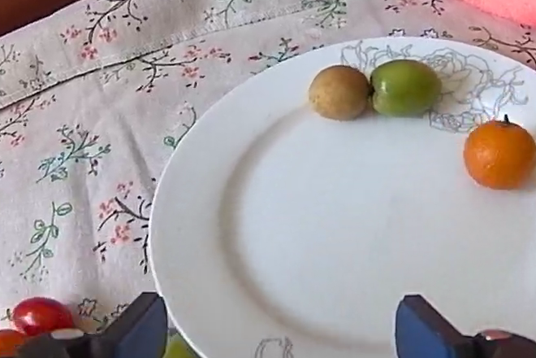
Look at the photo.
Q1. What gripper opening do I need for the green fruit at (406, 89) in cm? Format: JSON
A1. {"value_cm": 3.2}

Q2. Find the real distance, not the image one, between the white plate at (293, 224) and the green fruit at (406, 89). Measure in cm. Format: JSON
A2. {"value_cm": 8.1}

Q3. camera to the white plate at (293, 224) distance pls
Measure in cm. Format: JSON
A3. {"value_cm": 26.0}

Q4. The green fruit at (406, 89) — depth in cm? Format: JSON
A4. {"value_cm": 27.4}

